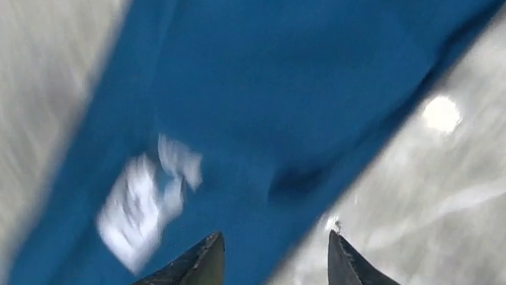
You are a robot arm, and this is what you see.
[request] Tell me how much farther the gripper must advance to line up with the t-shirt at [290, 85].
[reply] About 124 mm along the axis.
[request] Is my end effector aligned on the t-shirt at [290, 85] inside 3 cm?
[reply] Yes
